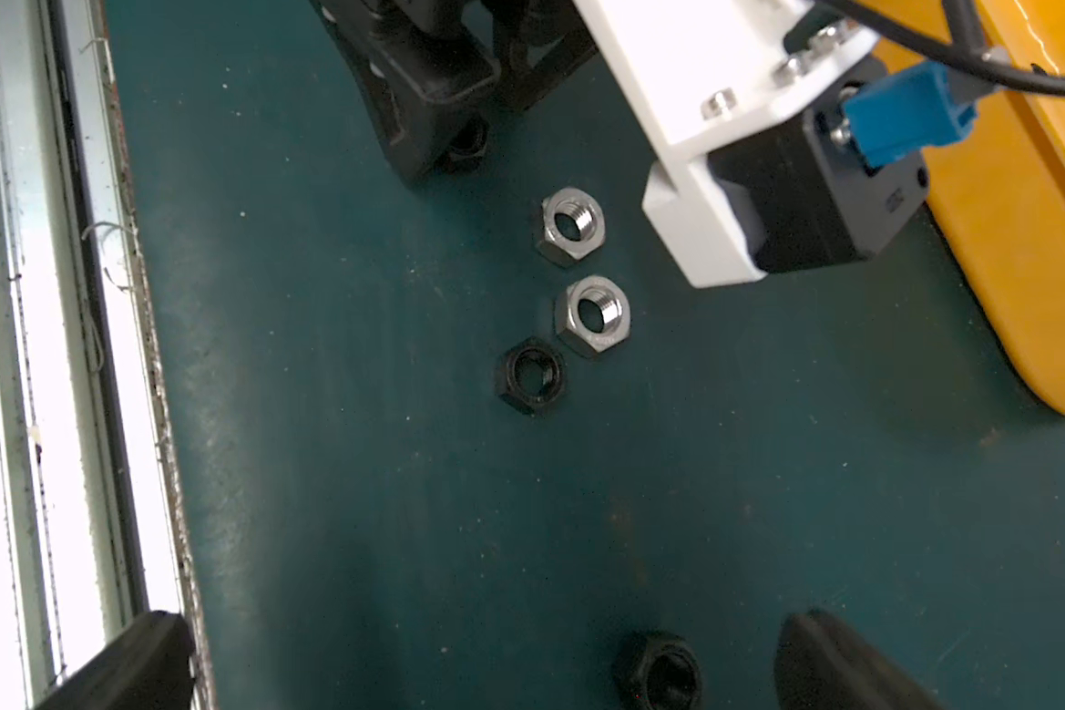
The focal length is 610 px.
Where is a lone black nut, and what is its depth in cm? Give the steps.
Location: (660, 680)
Edges: (616, 684), (702, 678)
Apparent size = √((702 - 616)² + (684 - 678)²) = 86 px
True size ≈ 2.8 cm
Distance from the camera = focal length · true size / apparent size = 610 · 2.8 / 86 = 19.9 cm
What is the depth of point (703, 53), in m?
0.129
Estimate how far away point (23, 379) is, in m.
0.171
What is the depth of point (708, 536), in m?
0.217
